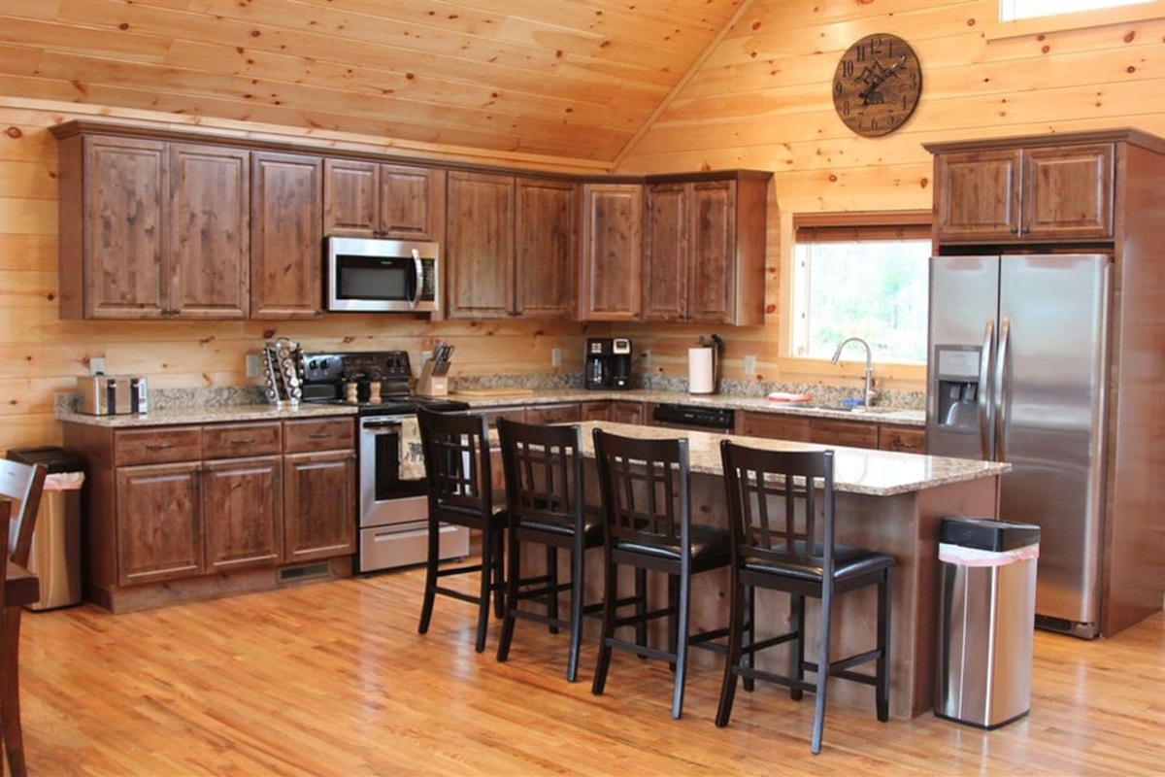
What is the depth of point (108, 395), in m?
5.953
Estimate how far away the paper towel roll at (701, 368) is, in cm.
771.9
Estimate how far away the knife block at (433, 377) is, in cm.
721.1
